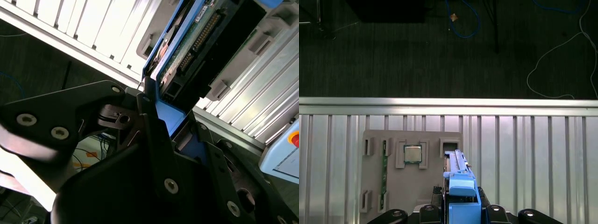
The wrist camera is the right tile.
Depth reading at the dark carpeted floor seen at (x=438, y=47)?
1.23 m.
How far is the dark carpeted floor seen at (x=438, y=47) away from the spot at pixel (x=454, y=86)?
0.28 m.
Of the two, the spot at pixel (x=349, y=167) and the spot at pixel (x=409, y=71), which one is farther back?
The spot at pixel (x=409, y=71).
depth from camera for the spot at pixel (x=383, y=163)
0.36 m.
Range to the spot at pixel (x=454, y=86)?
1.23 m.
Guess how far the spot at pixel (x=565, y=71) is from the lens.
1.28 m.
